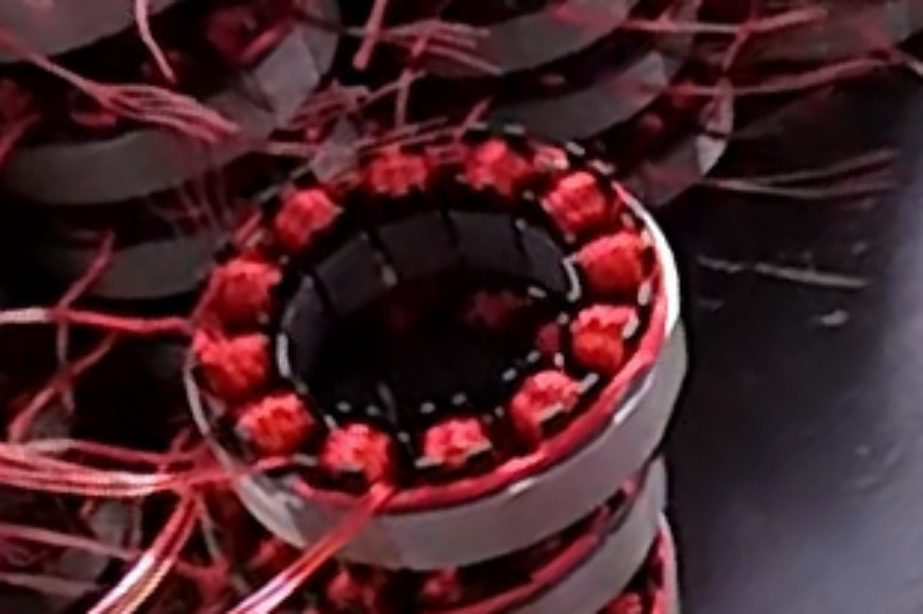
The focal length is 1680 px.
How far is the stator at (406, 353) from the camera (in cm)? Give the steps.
Opposite edges: (187, 350), (684, 350)
Real span ≈ 9.1 cm
Apparent span = 684 - 187 = 497 px
Depth = focal length · real span / apparent span = 1680 · 9.1 / 497 = 30.8 cm
